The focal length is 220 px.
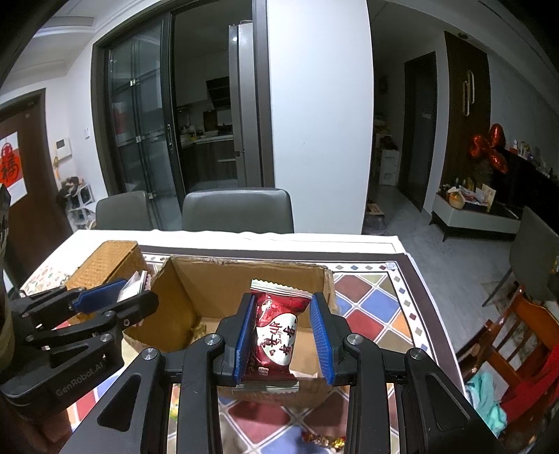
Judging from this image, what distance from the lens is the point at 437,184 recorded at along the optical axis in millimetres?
1871

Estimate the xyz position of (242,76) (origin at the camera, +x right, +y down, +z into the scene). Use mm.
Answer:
(-270, -1088, 1109)

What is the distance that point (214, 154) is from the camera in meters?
3.092

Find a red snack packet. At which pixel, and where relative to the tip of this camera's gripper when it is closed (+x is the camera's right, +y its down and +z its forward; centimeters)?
[276, 332], offset (-0.4, 0.9, -3.0)

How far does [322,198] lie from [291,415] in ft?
4.087

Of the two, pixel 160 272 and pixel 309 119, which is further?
pixel 309 119

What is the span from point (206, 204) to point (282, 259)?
32.3cm

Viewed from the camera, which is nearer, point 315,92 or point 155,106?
point 315,92

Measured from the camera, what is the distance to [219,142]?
2.988 meters

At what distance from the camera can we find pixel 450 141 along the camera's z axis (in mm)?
1533

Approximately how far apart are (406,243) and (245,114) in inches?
68.20

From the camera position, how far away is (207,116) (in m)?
3.108

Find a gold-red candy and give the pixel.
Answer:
(323, 440)

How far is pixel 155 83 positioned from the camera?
1.046m

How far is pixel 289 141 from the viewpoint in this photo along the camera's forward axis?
3.798 ft

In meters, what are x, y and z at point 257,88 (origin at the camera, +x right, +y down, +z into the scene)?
(-0.143, -0.861, 0.994)

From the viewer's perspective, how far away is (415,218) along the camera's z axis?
7.140ft

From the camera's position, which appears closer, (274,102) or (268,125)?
(274,102)

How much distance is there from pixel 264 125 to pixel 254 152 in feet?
0.830
